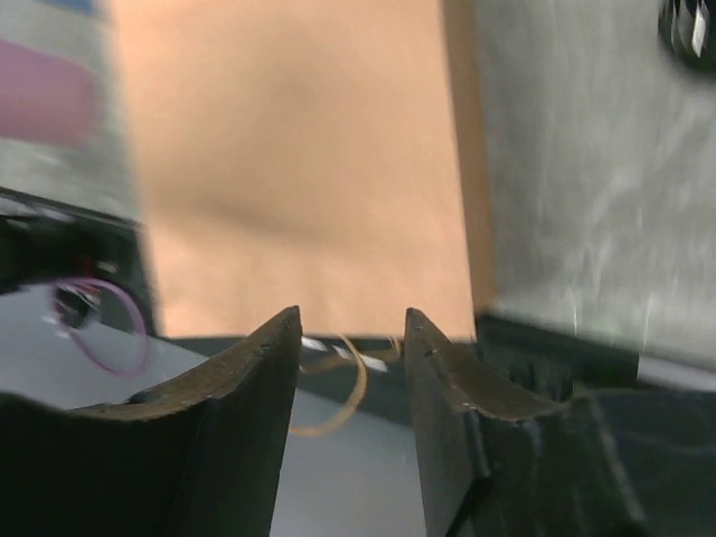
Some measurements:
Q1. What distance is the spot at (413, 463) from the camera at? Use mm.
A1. 399

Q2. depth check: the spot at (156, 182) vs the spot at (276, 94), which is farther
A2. spot at (156, 182)

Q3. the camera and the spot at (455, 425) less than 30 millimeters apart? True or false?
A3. False

